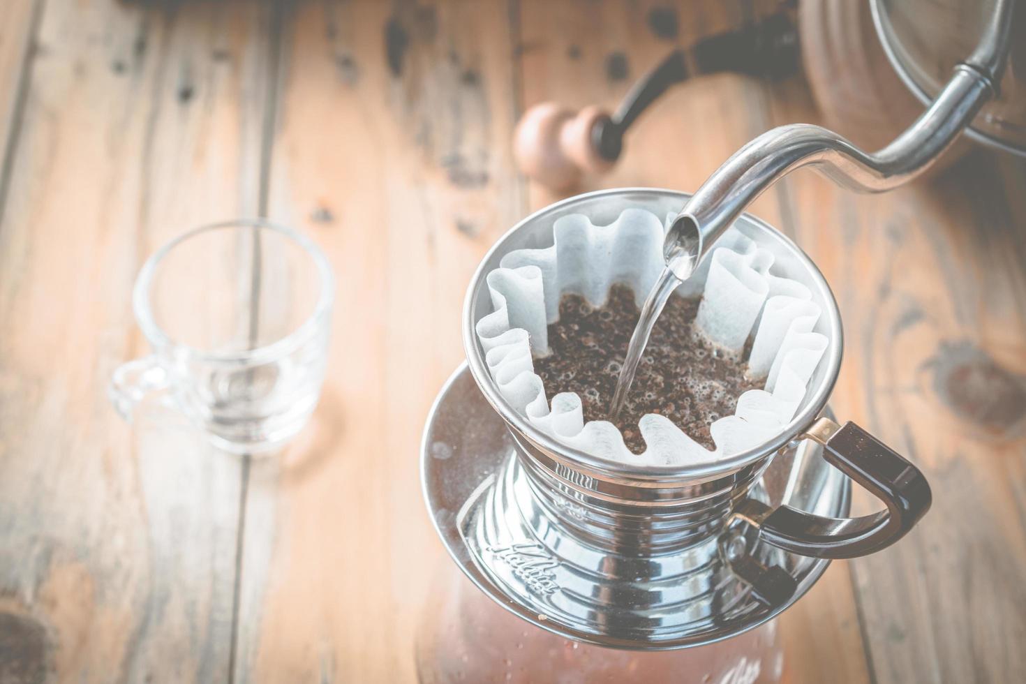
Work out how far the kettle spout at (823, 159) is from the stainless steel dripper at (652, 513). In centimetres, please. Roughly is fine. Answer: 10 centimetres
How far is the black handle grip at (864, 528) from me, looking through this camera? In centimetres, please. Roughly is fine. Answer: It's 38 centimetres away.
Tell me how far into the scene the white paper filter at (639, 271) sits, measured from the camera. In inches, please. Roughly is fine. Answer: Roughly 17 inches from the viewpoint.
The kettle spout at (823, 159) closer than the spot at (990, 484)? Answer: Yes
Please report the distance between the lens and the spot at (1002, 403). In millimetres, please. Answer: 572 millimetres from the camera.
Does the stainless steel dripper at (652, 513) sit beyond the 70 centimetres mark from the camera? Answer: No
